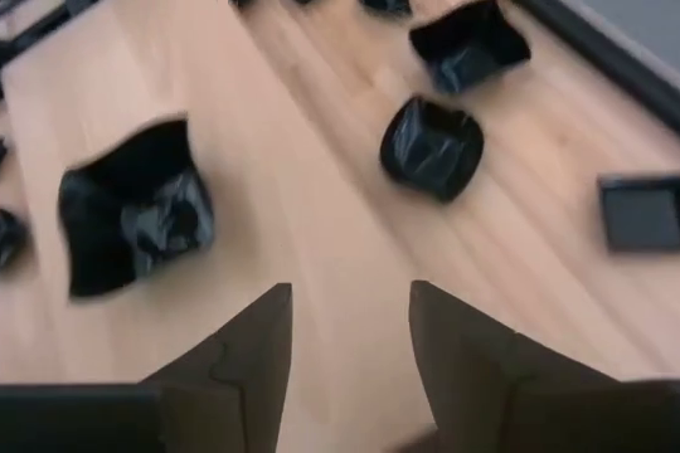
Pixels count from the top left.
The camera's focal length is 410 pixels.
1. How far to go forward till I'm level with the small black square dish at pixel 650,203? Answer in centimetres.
19.6 centimetres
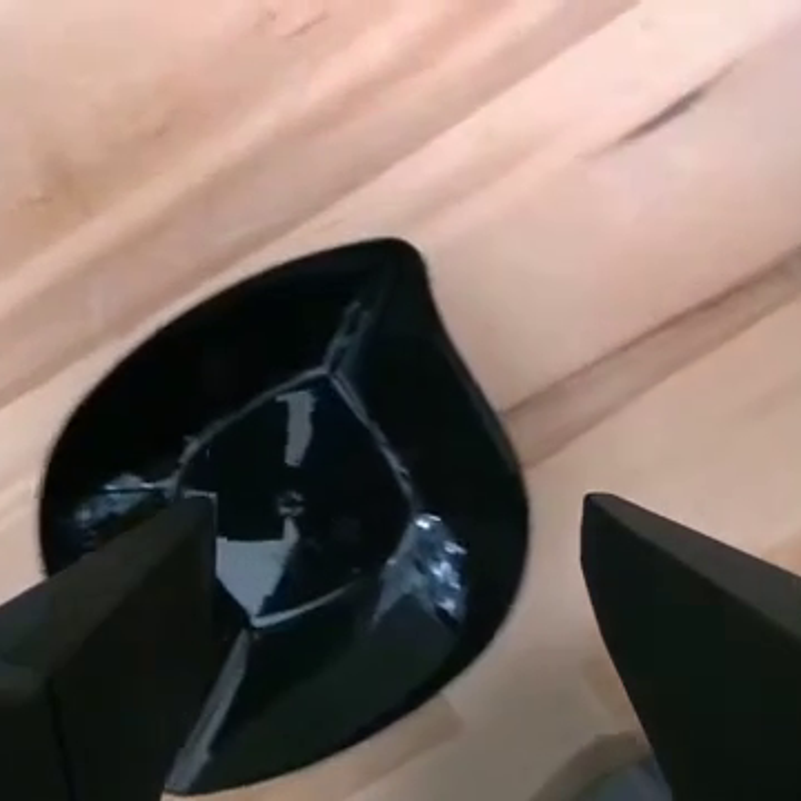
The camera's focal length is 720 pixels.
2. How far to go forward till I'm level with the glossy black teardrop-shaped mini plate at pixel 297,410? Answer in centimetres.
4.1 centimetres
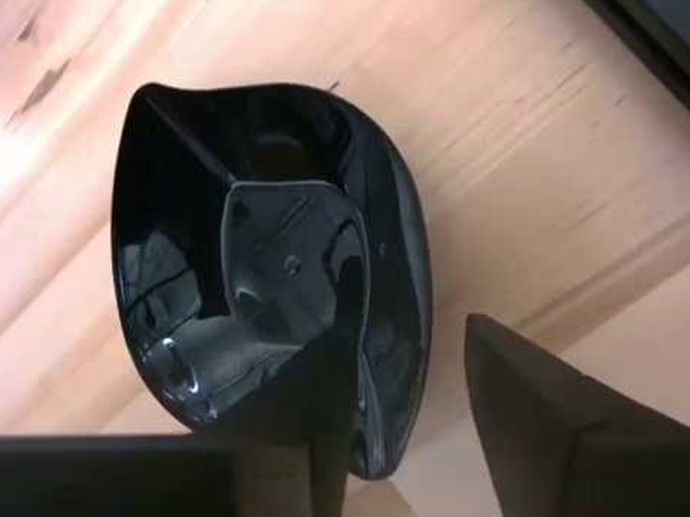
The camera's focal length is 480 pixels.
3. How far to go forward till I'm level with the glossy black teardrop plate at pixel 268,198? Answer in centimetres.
2.7 centimetres
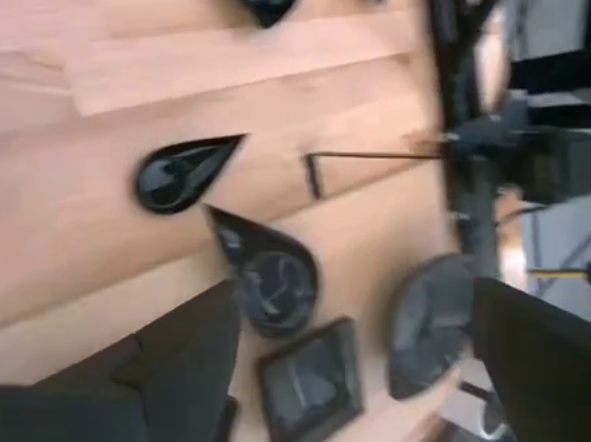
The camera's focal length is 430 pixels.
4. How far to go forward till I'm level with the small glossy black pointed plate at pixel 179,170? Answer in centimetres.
23.2 centimetres
